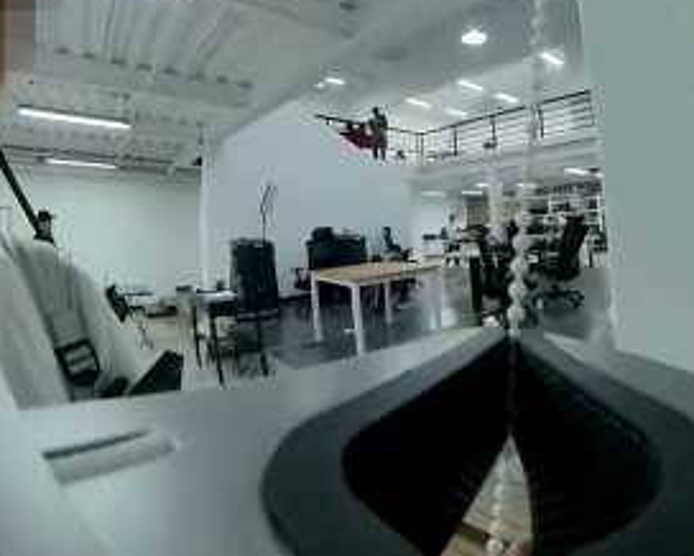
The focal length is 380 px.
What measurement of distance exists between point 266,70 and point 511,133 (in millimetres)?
2805

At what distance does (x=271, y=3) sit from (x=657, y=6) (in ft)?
7.47

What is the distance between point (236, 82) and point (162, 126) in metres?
1.57

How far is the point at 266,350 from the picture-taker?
4.08 m

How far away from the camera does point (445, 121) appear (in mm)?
4300

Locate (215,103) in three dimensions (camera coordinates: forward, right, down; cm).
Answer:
(349.1, -128.4, -147.6)

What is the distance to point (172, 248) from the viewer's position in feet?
17.92

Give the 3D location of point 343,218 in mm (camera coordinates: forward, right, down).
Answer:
(5235, -66, -764)

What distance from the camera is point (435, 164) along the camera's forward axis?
4.56m

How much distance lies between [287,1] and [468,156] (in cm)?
311.2

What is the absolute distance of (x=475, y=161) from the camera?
172.41 inches

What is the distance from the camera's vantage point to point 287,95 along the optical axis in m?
3.11

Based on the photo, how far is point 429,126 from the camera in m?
4.41

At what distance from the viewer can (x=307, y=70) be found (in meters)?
2.61

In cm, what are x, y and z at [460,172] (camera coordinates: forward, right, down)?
(450.2, 133.1, -126.4)

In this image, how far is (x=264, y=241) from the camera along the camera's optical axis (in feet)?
16.20

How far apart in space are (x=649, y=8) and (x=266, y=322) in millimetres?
4924
